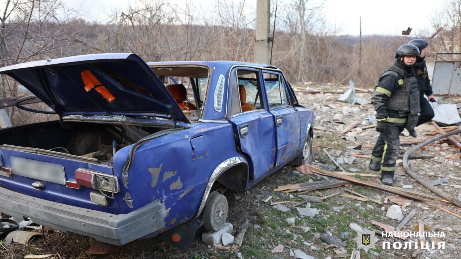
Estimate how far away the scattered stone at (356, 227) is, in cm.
338.9
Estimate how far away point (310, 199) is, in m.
4.043
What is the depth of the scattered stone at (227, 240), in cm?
294.7
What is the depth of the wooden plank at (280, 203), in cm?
386.5
